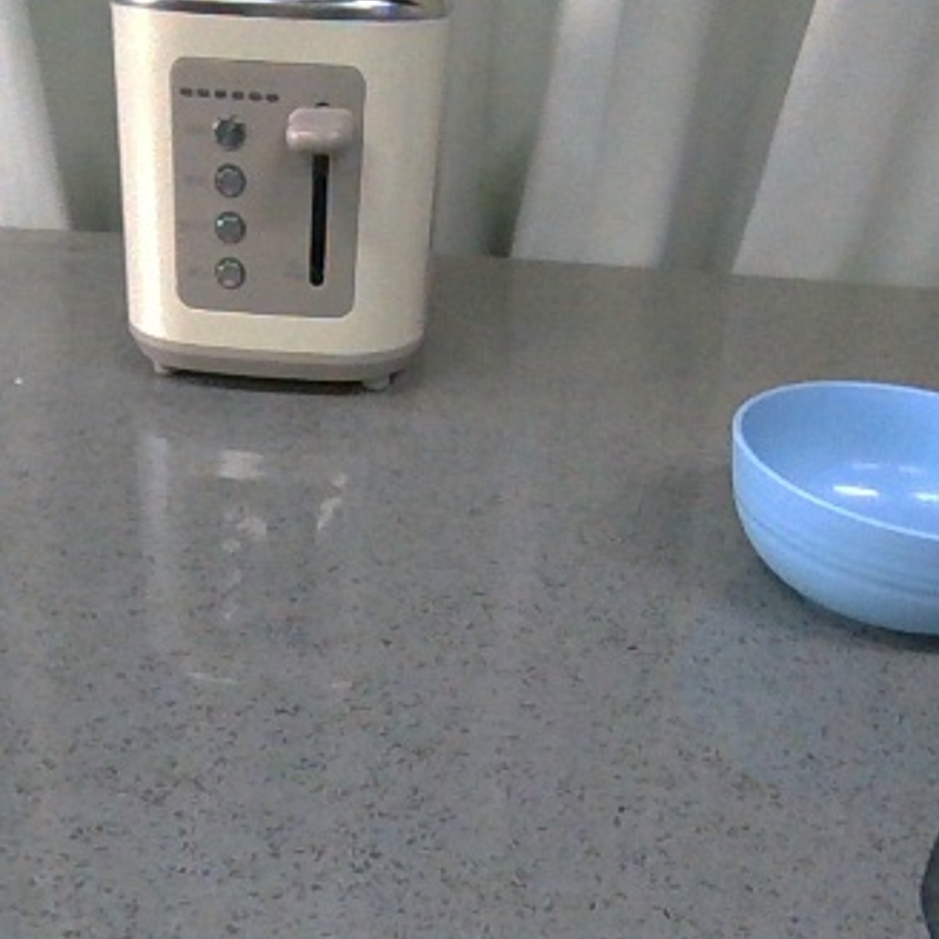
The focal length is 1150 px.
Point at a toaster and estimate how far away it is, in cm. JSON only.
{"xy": [279, 75], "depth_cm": 47.8}
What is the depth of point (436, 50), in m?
0.487
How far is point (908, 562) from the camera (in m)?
0.355
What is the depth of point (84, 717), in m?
0.347
